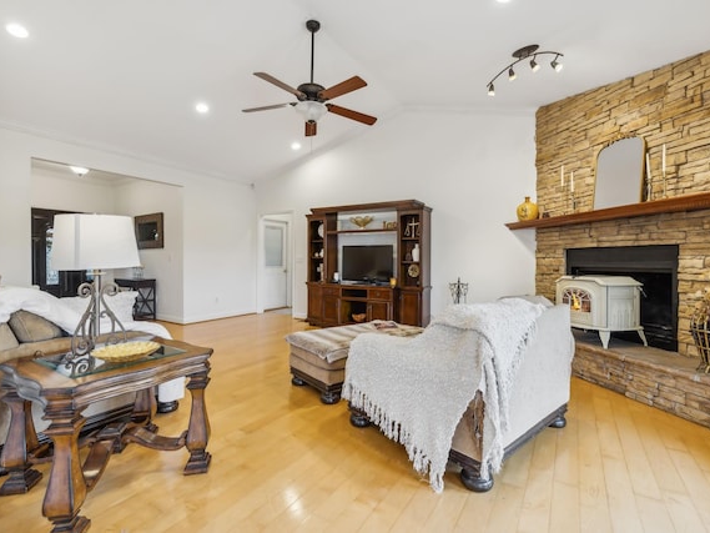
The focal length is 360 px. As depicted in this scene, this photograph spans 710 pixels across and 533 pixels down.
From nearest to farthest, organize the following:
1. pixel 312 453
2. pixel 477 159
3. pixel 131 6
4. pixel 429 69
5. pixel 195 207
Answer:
pixel 312 453
pixel 131 6
pixel 429 69
pixel 477 159
pixel 195 207

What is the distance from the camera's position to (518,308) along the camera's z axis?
1863 mm

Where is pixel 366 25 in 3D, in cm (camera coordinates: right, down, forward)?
(11, -222, 331)

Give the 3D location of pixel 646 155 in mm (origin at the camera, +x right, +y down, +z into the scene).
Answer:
(2637, -1003, 3162)

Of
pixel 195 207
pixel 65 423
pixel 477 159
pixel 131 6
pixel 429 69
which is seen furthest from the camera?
pixel 195 207

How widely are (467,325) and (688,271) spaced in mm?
2511

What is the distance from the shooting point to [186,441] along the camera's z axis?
1.90 m

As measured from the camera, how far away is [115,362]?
1677 millimetres

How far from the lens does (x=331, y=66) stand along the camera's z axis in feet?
13.6

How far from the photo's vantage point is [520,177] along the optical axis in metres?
4.51

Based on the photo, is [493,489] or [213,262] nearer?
[493,489]

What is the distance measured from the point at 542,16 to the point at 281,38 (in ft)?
7.81

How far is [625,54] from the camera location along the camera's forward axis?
297cm

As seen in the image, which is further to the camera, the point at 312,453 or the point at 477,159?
the point at 477,159

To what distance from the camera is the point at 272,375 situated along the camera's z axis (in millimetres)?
3481

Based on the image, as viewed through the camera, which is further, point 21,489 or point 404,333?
point 404,333

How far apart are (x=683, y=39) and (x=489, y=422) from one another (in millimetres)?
3271

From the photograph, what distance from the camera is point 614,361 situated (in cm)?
300

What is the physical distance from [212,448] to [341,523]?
0.99 m

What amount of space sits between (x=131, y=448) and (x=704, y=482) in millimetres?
3115

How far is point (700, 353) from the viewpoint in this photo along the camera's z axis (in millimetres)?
2486

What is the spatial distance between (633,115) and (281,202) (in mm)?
5376

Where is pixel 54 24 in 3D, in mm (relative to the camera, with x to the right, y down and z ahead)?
(-2479, -2001, 3046)
